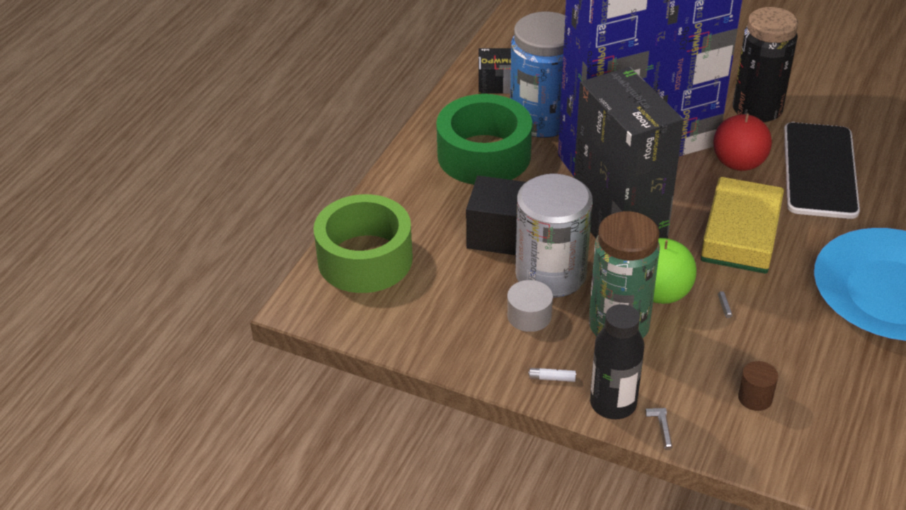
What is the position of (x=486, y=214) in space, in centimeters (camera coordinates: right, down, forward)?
(3.5, -4.2, 131.8)

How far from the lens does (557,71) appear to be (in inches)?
56.16

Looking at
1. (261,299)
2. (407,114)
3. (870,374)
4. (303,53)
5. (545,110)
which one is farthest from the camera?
(303,53)

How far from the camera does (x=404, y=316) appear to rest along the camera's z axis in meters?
1.29

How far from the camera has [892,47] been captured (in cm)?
162.1

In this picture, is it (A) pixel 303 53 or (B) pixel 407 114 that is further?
(A) pixel 303 53

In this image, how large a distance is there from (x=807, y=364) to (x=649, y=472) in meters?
0.20

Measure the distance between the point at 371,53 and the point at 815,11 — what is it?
152.5cm

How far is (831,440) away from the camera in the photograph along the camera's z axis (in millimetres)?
1163

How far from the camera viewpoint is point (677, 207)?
4.600ft

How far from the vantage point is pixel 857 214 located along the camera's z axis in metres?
1.38

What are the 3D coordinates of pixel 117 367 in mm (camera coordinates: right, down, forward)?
(-613, 205, 2320)

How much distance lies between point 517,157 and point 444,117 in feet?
0.32

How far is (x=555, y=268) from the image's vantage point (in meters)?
1.27

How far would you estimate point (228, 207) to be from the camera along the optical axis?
263.9cm

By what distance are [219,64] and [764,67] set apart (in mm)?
1830
